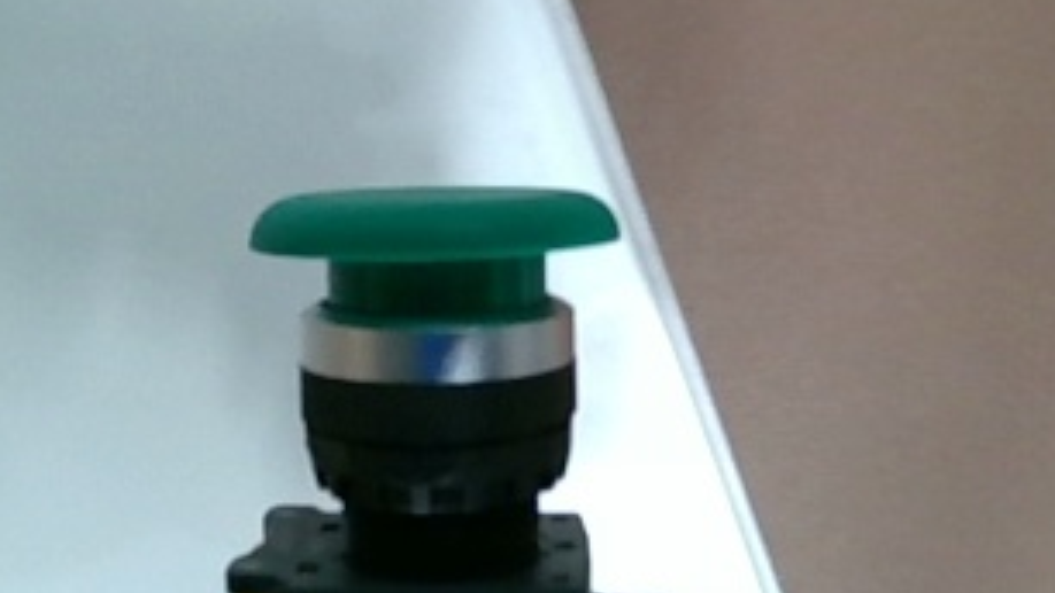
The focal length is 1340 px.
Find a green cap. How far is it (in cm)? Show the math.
Location: (418, 253)
Opposite edges: (434, 187), (434, 322)
Span in pixels = 322 - 187 = 135 px
Real span ≈ 1.3 cm
Distance from the camera = focal length * real span / span in pixels = 1340 * 1.3 / 135 = 12.9 cm
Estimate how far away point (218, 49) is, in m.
0.23
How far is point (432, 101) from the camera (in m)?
0.24
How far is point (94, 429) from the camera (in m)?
0.23
